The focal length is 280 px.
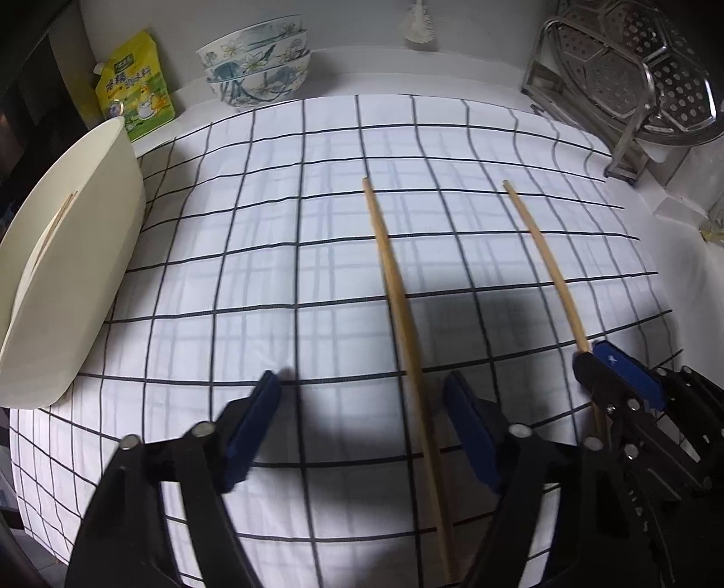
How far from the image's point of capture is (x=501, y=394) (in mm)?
118

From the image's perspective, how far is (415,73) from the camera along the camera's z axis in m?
0.29

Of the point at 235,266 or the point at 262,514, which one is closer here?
the point at 262,514

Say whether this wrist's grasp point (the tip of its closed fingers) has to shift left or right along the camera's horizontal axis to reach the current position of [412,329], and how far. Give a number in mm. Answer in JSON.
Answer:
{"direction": "right", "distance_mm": 24}

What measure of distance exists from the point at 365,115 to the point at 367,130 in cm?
1.4

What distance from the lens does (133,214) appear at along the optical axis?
0.14 meters

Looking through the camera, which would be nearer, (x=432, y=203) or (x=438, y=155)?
(x=432, y=203)

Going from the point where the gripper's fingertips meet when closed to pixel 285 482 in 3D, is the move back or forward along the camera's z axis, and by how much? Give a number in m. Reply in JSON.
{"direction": "back", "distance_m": 0.028}

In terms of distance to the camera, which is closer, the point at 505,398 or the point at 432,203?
the point at 505,398

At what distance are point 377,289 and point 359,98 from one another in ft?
0.57

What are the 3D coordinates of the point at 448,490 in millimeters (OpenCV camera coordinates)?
(39, 84, 100)

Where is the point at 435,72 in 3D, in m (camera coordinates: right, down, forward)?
(0.107, -0.335, 0.288)

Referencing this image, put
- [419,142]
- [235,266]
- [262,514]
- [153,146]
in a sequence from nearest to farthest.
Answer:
[262,514], [235,266], [419,142], [153,146]

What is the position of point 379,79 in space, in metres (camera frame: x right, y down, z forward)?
(0.023, -0.295, 0.277)

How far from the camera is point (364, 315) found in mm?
137

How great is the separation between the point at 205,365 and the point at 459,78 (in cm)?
46.0

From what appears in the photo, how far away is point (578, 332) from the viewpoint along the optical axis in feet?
0.42

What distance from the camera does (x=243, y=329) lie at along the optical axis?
133mm

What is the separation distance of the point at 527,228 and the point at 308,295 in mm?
151

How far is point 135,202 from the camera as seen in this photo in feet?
0.48

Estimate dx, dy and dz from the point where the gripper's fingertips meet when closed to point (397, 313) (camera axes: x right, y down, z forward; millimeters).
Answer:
(18, -30, 4)

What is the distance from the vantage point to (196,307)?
13.9cm

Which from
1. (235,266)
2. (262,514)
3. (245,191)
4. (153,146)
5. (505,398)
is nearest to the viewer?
(262,514)

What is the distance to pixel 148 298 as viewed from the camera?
0.14 meters

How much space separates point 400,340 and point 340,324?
0.03m

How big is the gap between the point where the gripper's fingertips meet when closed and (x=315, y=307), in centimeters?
4.1

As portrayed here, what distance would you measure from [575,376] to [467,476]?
84mm
